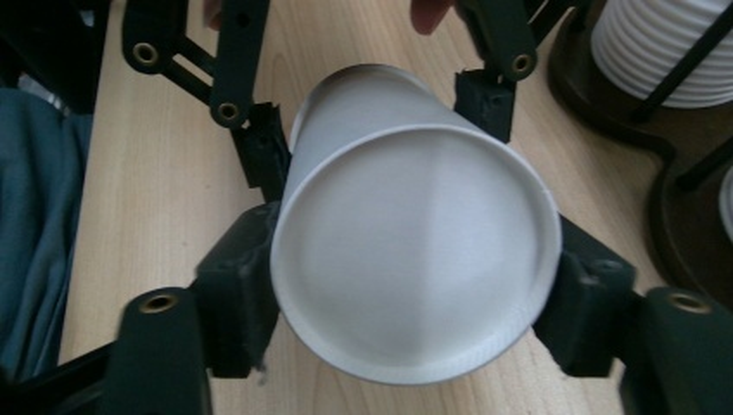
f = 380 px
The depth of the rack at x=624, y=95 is eighteen centimetres.
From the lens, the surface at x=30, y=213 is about twenty centimetres away.
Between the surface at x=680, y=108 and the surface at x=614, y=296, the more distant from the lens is the surface at x=680, y=108.
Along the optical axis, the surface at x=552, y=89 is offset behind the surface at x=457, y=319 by thirteen centimetres.
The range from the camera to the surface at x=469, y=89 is twelve centimetres.
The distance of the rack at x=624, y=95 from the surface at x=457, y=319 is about seventeen centimetres.
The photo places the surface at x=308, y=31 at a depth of twenty-five centimetres.
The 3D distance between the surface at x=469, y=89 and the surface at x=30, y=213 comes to twenty-four centimetres.
